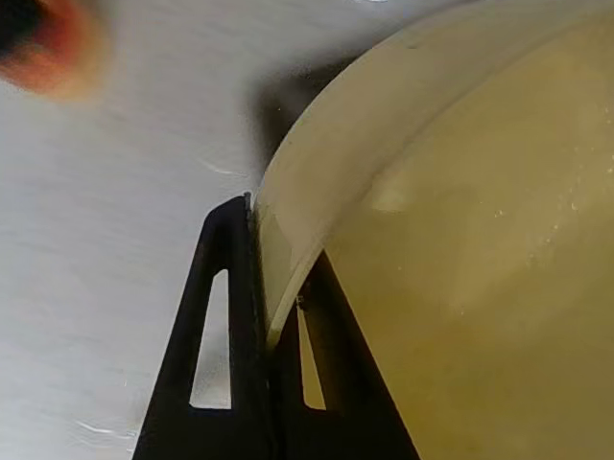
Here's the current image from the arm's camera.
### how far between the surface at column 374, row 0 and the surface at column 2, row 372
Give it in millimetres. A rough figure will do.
261

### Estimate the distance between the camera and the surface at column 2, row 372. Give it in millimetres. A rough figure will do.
310

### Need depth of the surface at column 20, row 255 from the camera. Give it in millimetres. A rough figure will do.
316

